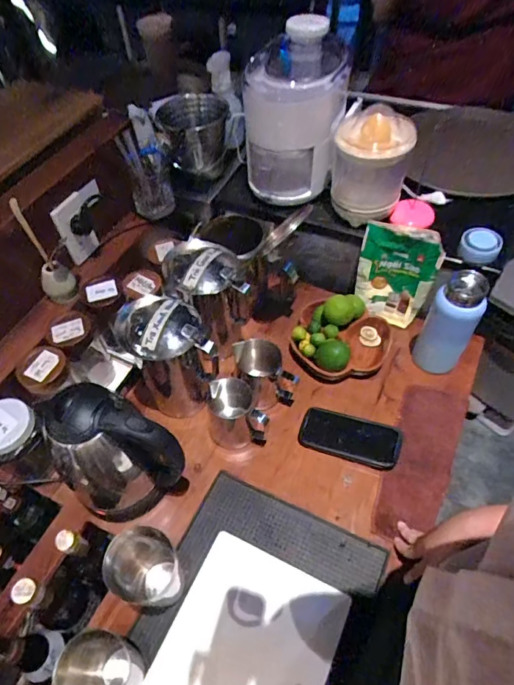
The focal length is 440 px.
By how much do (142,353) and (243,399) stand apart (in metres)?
0.205

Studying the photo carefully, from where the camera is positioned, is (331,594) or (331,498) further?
(331,498)

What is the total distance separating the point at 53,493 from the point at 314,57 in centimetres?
88.0

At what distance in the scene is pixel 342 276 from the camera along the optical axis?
951mm

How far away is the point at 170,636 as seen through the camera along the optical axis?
587mm

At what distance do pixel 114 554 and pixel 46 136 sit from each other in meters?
0.693

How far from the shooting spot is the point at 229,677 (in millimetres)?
556

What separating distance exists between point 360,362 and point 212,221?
39.4 centimetres

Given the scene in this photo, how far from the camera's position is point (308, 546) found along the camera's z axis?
66.7 centimetres

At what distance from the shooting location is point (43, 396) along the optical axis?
687 millimetres

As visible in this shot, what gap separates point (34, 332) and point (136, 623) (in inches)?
19.14

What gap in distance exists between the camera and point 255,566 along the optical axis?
63.5 centimetres

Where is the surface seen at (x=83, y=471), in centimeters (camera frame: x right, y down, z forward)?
(-24.4, 18.2, 60.4)

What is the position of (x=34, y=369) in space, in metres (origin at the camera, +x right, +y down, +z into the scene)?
(-0.353, 0.043, 0.686)

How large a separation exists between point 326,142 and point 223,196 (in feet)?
0.799

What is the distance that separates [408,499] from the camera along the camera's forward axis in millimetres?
696

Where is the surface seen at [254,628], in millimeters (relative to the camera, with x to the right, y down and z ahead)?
(-4, 393, 586)

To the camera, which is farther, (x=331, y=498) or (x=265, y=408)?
(x=265, y=408)

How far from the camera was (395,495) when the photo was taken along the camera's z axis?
2.293 feet

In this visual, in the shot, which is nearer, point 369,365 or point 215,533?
point 215,533

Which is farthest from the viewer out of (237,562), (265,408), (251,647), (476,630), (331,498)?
(265,408)

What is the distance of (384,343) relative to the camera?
875 mm

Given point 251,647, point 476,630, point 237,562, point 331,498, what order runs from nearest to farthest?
point 476,630 < point 251,647 < point 237,562 < point 331,498
